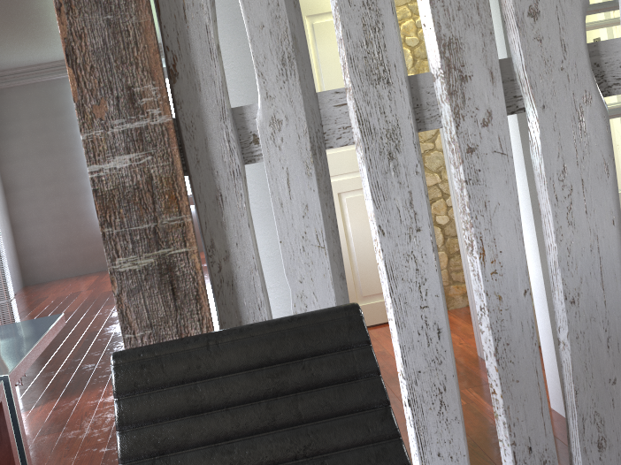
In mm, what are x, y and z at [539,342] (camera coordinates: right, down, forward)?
(1212, 583, 4229)

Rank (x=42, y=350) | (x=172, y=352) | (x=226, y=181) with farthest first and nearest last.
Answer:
1. (x=42, y=350)
2. (x=226, y=181)
3. (x=172, y=352)

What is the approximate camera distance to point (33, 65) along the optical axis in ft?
34.7

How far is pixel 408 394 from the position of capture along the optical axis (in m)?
1.67

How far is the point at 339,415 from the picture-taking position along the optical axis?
1.29m

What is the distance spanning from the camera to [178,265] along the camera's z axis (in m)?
1.53

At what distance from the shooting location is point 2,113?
35.2 feet

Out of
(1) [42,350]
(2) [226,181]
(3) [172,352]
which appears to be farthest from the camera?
(1) [42,350]

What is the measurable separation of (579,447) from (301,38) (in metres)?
1.06

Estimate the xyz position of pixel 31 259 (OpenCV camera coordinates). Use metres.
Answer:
(-3.95, 0.38, 10.98)

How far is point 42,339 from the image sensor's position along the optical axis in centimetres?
346

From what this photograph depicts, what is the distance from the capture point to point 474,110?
1.63 m

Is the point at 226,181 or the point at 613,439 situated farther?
the point at 613,439

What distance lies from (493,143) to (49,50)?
9.12 metres

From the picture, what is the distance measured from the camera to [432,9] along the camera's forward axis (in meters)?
1.60

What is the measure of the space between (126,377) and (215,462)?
0.20 meters

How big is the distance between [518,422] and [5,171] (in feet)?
33.9

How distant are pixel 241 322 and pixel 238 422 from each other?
0.36 m

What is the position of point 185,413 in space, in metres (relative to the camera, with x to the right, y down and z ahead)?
(-0.20, 0.29, 1.26)

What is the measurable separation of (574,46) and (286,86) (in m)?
0.61

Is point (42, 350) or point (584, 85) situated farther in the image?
point (42, 350)

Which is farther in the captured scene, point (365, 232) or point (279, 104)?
point (365, 232)

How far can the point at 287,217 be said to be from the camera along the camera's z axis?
1598 millimetres
